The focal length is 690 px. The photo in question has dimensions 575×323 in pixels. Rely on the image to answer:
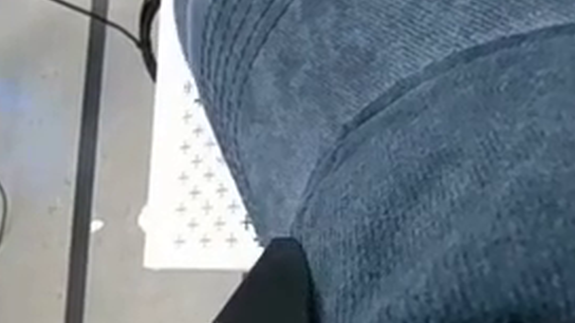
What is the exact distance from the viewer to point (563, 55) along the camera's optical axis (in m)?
0.090

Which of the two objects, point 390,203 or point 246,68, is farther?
point 246,68

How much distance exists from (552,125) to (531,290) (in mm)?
21

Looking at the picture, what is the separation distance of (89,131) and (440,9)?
1.838 m

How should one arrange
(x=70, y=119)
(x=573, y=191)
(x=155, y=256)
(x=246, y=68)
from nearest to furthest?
(x=573, y=191) → (x=246, y=68) → (x=155, y=256) → (x=70, y=119)

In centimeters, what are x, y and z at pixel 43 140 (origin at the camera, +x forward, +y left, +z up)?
(194.9, 71.3, 6.2)

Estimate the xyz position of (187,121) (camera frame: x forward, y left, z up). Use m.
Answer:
(0.346, 0.052, 0.021)

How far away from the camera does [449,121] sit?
90 mm

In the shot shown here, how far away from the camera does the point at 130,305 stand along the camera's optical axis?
166.1 centimetres

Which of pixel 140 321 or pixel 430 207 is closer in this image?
pixel 430 207

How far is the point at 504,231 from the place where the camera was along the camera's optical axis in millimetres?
74

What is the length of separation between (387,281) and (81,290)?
5.878 feet

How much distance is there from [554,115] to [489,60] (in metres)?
0.015

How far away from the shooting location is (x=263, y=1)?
11.6 cm

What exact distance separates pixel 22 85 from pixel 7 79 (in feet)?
0.277

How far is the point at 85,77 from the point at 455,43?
6.273 ft

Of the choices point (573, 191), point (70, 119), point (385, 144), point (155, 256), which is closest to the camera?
point (573, 191)

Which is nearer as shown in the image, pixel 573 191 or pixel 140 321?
pixel 573 191

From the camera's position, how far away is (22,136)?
2002 mm

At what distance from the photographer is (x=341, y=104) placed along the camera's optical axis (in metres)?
0.106

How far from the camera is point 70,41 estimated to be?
1.967 meters

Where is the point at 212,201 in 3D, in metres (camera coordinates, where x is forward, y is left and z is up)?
(0.327, 0.036, -0.019)

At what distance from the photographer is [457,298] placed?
0.073 m
